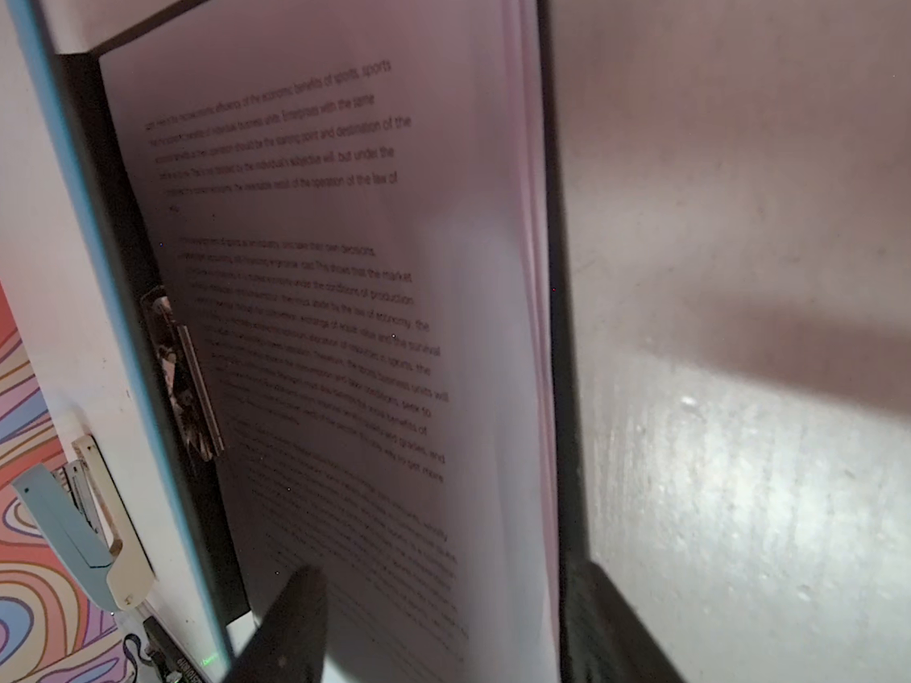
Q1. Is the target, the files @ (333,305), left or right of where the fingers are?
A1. Left

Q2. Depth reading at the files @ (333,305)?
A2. 17.8 cm

